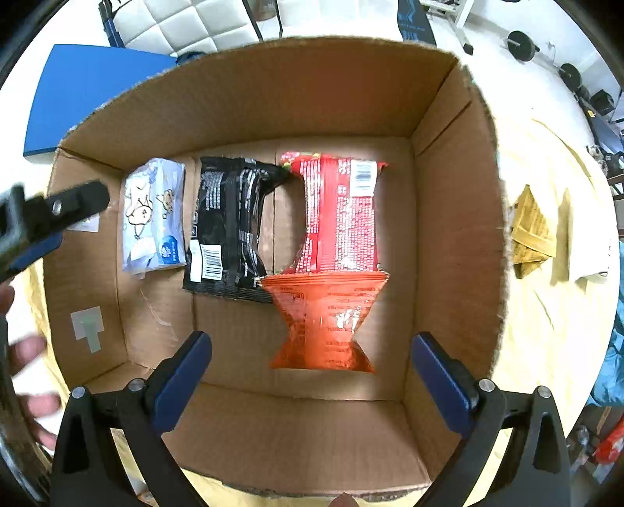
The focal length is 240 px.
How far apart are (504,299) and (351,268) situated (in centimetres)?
9.7

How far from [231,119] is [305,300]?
14.7cm

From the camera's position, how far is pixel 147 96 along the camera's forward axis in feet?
0.345

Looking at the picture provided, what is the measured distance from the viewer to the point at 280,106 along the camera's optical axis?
0.143m

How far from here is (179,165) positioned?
174mm

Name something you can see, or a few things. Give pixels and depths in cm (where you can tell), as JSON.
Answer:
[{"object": "yellow-brown packet", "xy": [532, 234]}, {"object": "cartoon bear", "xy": [138, 213], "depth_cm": 17.4}, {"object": "black pack", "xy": [230, 226], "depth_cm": 18.0}, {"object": "orange pack", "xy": [324, 320], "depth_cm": 14.6}, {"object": "open cardboard box", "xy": [456, 218], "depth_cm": 11.9}, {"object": "red pack", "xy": [341, 213], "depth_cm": 15.3}]

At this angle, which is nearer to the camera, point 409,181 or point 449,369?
point 449,369

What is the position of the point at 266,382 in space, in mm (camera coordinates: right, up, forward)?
(-39, -109, 201)

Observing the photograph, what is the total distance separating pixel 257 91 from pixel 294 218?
0.103m

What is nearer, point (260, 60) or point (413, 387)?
point (260, 60)

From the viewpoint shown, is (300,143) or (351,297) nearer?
(351,297)

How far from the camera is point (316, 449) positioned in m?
0.137

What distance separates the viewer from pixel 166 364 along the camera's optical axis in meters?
0.073

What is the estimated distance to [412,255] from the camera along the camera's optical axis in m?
0.179

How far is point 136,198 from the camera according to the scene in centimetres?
17.3

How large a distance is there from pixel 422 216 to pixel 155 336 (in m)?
0.283

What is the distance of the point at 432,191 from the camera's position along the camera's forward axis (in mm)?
148

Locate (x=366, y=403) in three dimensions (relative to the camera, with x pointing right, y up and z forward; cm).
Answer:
(5.2, -12.7, 19.0)
